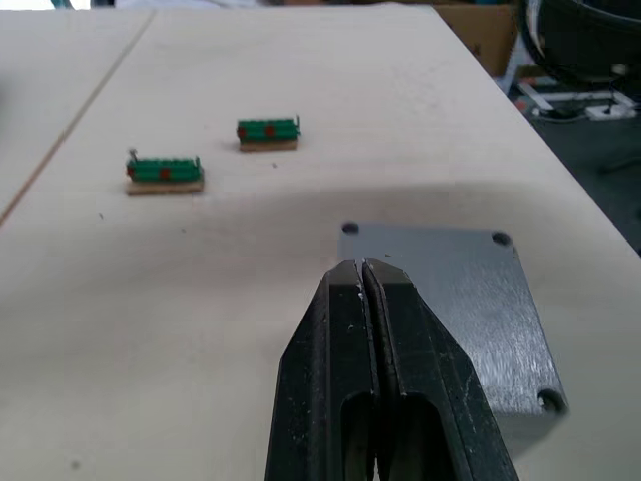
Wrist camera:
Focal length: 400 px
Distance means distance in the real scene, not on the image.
[request] Find the distance between pixel (472, 180) and pixel (215, 187). No need to be exact. Tell me briefly.
[reply] That's roughly 0.19 m.
[request] Figure out whether pixel (150, 201) or pixel (512, 315) is nearer the camera. Tell me briefly.
[reply] The closer one is pixel (512, 315).
[request] Tell me how far into the scene pixel (238, 203) sits, measured from the camera. No need to be exact. Tell me briefly.
[reply] Maybe 0.27 m.
[request] Distance of pixel (472, 180) from the lens? No need to be exact. Tell me briefly.
[reply] Its depth is about 0.29 m.
